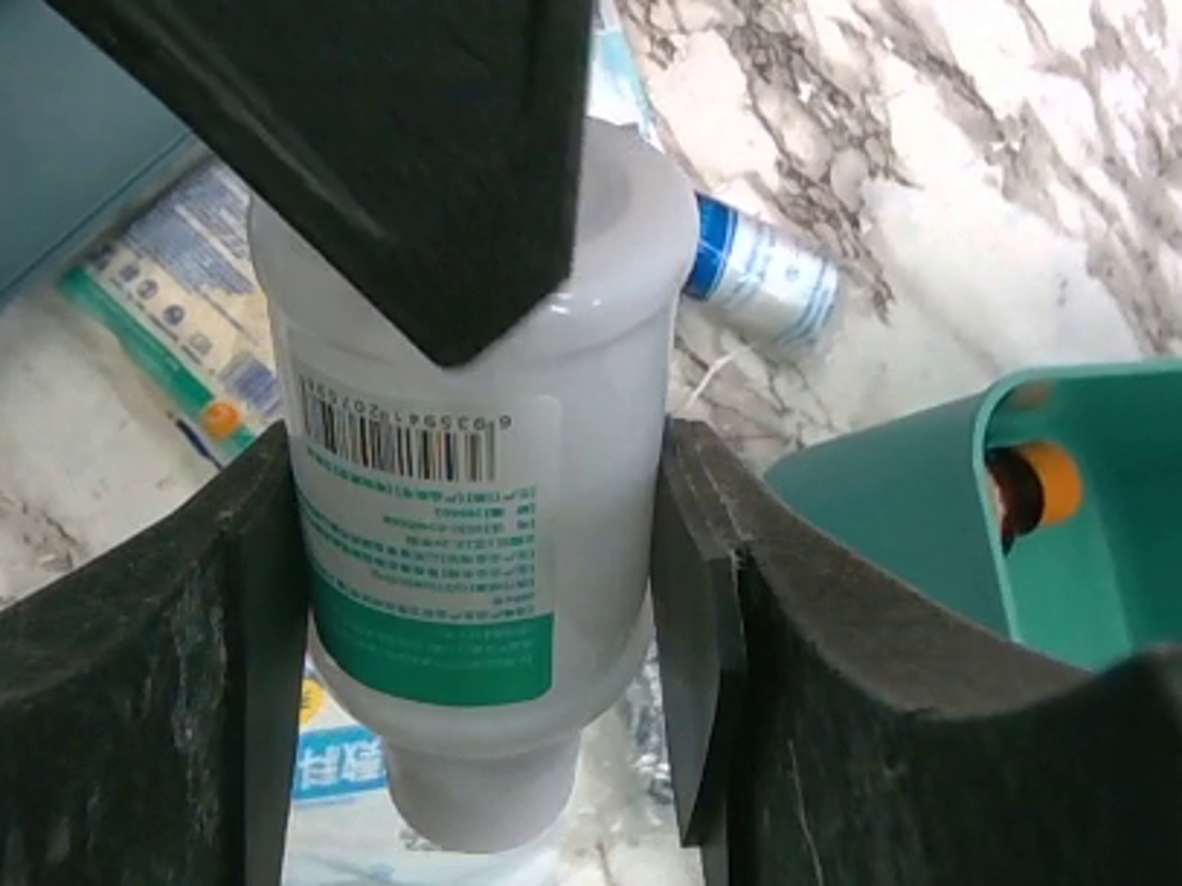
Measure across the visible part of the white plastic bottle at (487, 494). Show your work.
Actual size ≈ 3.7 cm
Edge pixels: (304, 522), (655, 470)
Apparent size = √((655 - 304)² + (522 - 470)²) = 355 px
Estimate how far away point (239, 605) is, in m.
0.10
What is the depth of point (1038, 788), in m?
0.04
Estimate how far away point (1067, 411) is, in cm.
33.6
